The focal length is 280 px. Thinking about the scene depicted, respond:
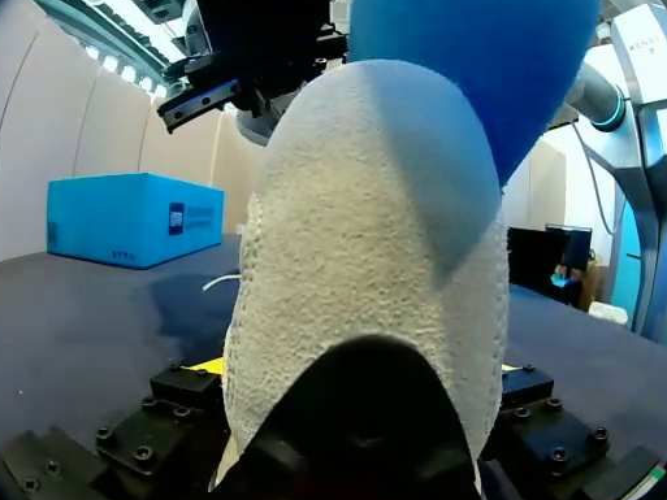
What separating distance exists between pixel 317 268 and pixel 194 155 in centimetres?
277.4

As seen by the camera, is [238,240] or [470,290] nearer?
[470,290]

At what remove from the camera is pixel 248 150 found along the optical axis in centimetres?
243.2

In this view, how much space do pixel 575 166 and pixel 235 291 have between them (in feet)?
11.444

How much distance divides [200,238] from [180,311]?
1.205 feet

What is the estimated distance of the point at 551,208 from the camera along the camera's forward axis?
2.181 metres

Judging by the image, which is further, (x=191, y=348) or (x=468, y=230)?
(x=191, y=348)

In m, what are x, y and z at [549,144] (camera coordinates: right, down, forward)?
(2.264, -1.132, 2.091)

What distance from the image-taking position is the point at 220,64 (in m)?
0.106

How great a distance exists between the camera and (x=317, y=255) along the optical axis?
0.046 m

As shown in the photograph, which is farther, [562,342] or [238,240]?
[238,240]

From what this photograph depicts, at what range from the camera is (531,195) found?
6.851ft

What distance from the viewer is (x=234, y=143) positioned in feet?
7.936

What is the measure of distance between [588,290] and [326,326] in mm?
2748

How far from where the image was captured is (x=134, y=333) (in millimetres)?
164

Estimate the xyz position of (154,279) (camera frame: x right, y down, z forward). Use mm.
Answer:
(-235, 39, 303)

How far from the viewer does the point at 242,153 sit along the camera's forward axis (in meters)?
2.436

